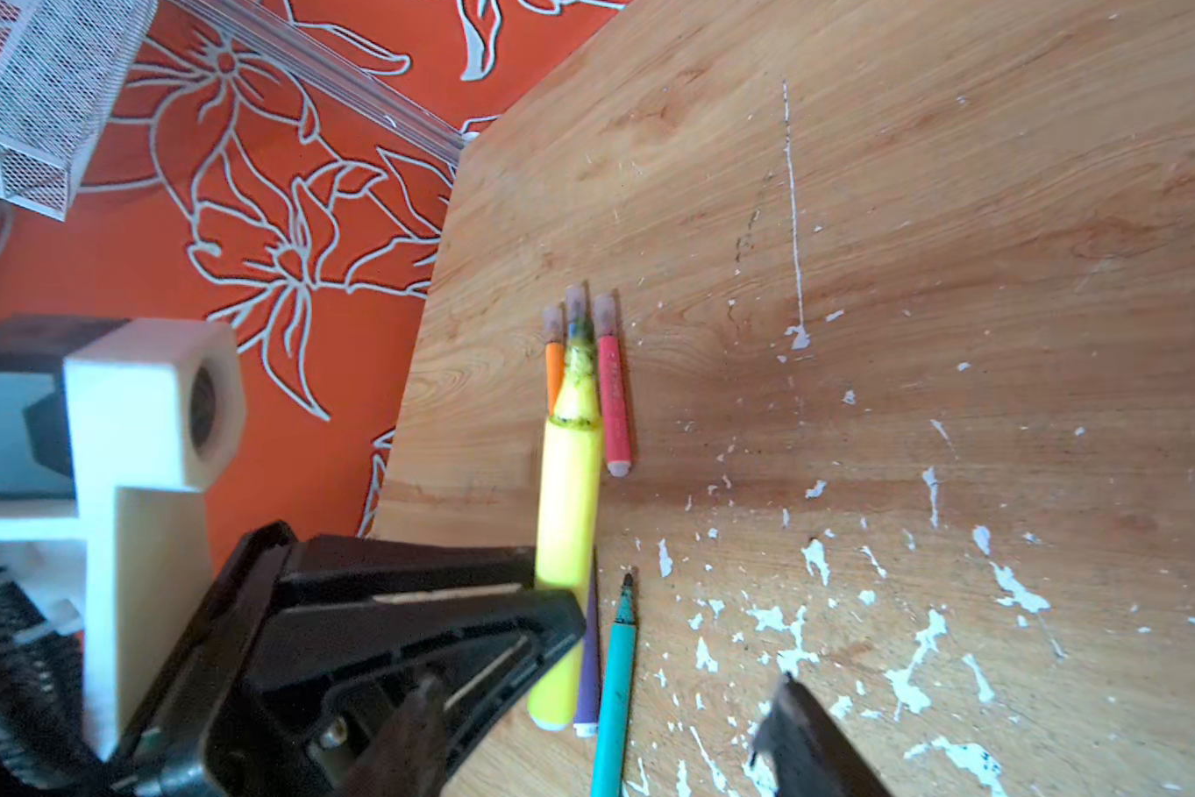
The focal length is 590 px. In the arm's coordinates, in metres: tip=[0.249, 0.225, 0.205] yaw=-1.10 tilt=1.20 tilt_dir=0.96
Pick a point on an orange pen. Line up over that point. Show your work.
Orange pen: pixel (555, 312)
Spot straight below the gripper: (1026, 713)
Offset right in the picture: about -0.264 m
Offset up in the picture: about 0.286 m
Picture right, in the arm's axes = (cos(yaw), sin(yaw)) = (cos(-1.10), sin(-1.10)) = (0.454, -0.891)
Picture up, in the arm's axes = (-sin(yaw), cos(yaw)) = (0.891, 0.454)
Move = offset right * picture right + offset up * picture up = -0.264 * (0.454, -0.891) + 0.286 * (0.891, 0.454) = (0.135, 0.365) m
Goal = tip + move = (0.249, 0.225) + (0.135, 0.365) = (0.384, 0.590) m
Length of the move = sqrt(0.135^2 + 0.365^2) = 0.389 m
Lined up before moving (within 0.02 m)? 0.389 >= 0.02, so no
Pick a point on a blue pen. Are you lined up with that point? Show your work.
Blue pen: pixel (620, 663)
Spot straight below the gripper: (1026, 713)
Offset right in the picture: about -0.192 m
Offset up in the picture: about 0.026 m
Picture right, in the arm's axes = (cos(yaw), sin(yaw)) = (cos(-1.10), sin(-1.10)) = (0.454, -0.891)
Picture up, in the arm's axes = (-sin(yaw), cos(yaw)) = (0.891, 0.454)
Move = offset right * picture right + offset up * picture up = -0.192 * (0.454, -0.891) + 0.026 * (0.891, 0.454) = (-0.064, 0.183) m
Goal = tip + move = (0.249, 0.225) + (-0.064, 0.183) = (0.185, 0.408) m
Length of the move = sqrt((-0.064)^2 + 0.183^2) = 0.194 m
Lined up (within 0.02 m)? 0.194 >= 0.02, so no
